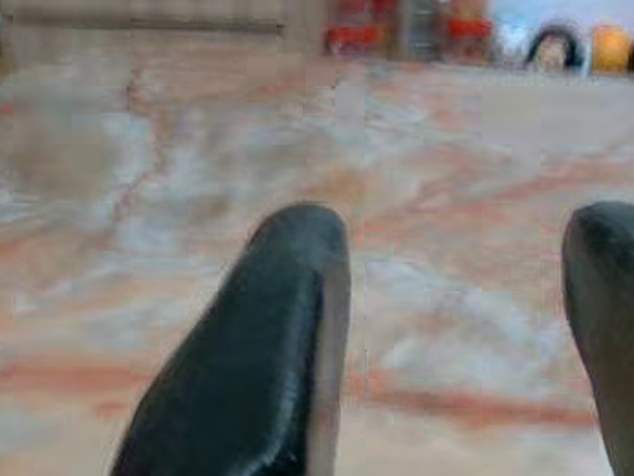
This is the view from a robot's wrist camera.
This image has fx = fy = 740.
Pixel 187,259 has a depth from the camera of 438 mm.
Pixel 305,213 is at a depth of 94 mm.
The estimated distance from pixel 548,176 to pixel 244,204 is 240 mm.
In this image, the depth of pixel 244,204 is roughly 519 mm.
The camera is separated from pixel 330,134 by 680 mm.
